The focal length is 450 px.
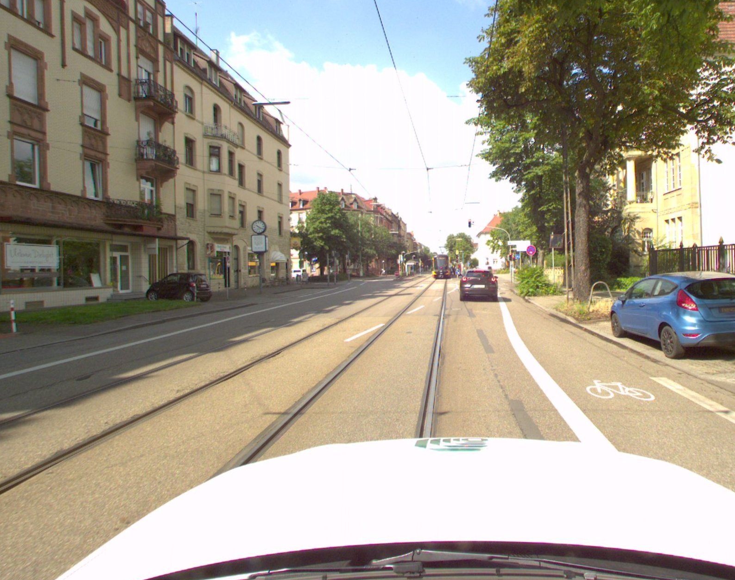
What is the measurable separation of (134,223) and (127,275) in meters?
3.44

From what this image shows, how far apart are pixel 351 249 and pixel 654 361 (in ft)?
208

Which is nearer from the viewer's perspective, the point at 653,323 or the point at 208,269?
the point at 653,323

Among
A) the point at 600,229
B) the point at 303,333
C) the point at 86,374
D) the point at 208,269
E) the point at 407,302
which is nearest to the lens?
the point at 86,374

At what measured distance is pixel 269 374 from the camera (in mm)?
7179

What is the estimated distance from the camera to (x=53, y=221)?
22355 millimetres

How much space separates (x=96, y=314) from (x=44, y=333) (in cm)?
321

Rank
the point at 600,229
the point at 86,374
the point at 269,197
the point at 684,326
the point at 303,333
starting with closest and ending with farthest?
1. the point at 684,326
2. the point at 86,374
3. the point at 303,333
4. the point at 600,229
5. the point at 269,197

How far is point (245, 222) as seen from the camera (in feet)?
134

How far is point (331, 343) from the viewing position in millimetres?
9816

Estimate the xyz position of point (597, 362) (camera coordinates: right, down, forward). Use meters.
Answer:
(3.90, 1.22, 7.11)

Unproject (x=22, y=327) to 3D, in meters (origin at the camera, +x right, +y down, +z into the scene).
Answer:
(-9.87, 1.03, 15.33)

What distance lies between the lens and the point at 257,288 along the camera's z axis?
41272mm

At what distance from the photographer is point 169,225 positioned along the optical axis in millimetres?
30488

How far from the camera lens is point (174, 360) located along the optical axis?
29.0 feet

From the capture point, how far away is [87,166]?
27045mm

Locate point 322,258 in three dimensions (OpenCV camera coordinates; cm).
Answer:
(-647, -504, 7335)

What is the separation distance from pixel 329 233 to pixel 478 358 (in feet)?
200

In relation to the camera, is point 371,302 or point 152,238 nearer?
point 371,302

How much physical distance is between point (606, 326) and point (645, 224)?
71.7ft

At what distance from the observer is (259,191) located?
4448 cm

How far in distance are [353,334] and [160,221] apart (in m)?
21.9

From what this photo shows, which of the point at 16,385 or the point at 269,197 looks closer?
the point at 16,385
